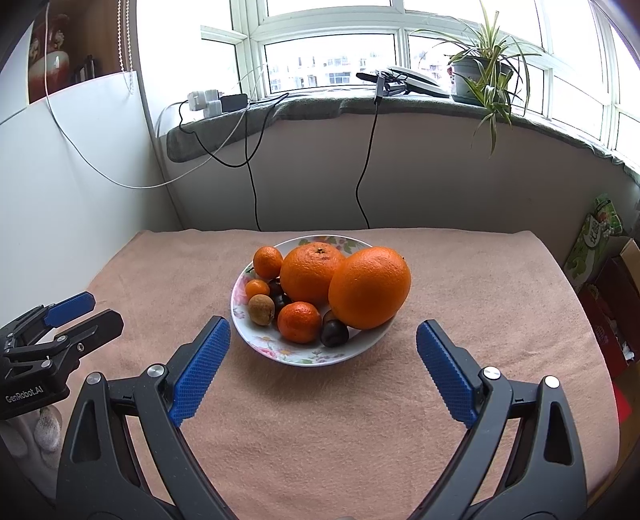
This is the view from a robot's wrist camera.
If air were blown at the potted plant at x=486, y=75 from the photo's middle outward, which way would the potted plant at x=486, y=75 be pushed, left or right? -> right
Turn the photo upside down with a half-turn. Is the potted plant at x=486, y=75 then to the left or right of the dark plum at x=334, y=333? -> left
